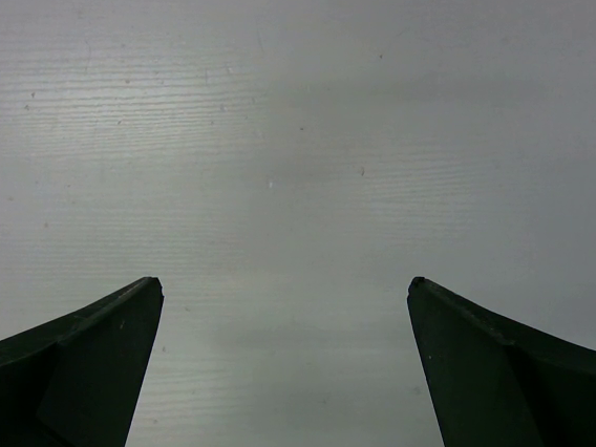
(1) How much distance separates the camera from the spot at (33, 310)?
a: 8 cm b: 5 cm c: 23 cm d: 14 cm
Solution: c
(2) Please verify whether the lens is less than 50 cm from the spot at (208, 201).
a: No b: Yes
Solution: b
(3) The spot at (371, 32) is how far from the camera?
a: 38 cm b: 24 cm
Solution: b
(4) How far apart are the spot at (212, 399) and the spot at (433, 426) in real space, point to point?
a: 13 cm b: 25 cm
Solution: a
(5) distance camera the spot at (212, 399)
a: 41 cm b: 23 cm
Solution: b
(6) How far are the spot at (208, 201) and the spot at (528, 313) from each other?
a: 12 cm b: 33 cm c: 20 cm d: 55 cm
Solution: c
